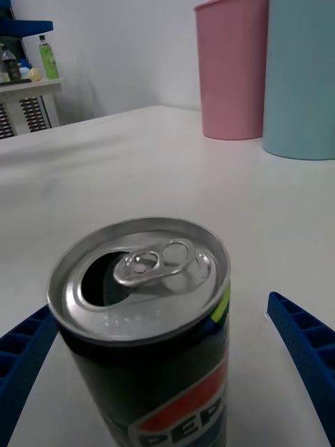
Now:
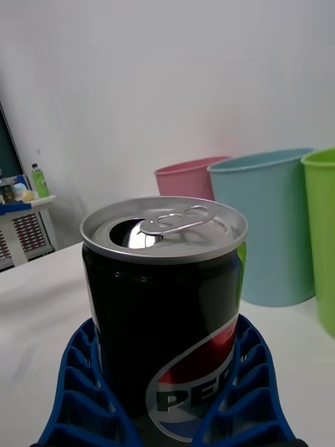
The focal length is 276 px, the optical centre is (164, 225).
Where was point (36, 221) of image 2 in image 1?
[41, 117]
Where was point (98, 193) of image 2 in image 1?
[114, 75]
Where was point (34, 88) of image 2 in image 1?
out of view
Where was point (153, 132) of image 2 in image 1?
out of view
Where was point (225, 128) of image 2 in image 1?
out of view
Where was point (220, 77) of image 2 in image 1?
out of view
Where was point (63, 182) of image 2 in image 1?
[73, 66]
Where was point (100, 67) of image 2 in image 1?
out of view
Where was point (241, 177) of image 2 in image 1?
out of view
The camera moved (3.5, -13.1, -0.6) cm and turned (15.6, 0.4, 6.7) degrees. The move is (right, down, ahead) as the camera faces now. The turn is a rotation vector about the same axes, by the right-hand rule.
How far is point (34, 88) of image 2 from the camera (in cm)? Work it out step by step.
Same point in image 1: out of view, so can't triangulate
Depth by eye ≈ 165.2 cm
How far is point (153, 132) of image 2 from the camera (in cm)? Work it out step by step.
Same point in image 1: out of view, so can't triangulate
Depth by eye ≈ 80.4 cm
